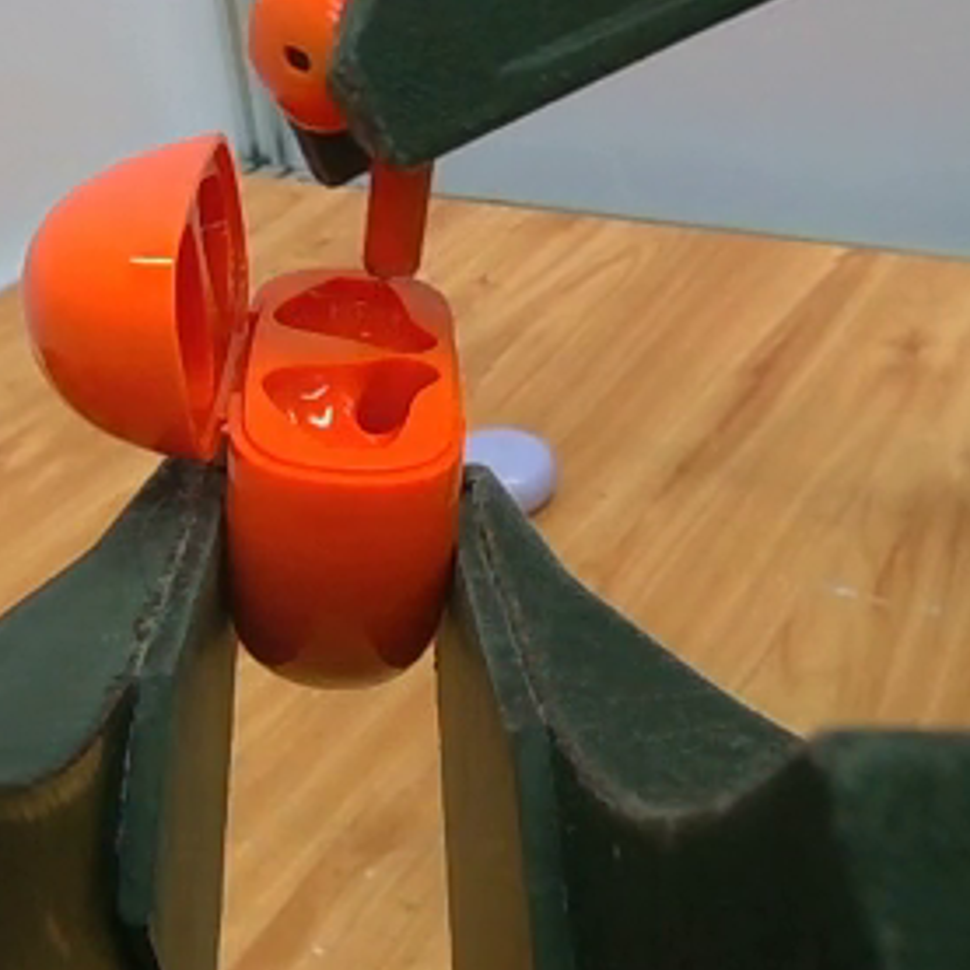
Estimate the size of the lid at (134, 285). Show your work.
Physical size ~ 2.6 cm
Edges: (134, 159), (134, 442)
Size in pixels = 442 - 159 = 283 px
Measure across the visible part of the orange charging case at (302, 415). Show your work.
Physical size ~ 4.7 cm
Edges: (120, 166), (443, 607)
Size in pixels = sqrt((443 - 120)**2 + (607 - 166)**2) = 547 px
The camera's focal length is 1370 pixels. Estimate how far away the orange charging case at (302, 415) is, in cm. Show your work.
Depth = focal length * physical size / size in pixels = 1370 * 4.7 / 547 = 11.8 cm
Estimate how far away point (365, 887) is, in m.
0.392
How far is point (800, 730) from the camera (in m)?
0.425
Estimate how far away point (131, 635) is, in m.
0.092
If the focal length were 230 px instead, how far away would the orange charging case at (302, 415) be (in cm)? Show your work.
Depth = focal length * physical size / size in pixels = 230 * 4.7 / 547 = 2.0 cm
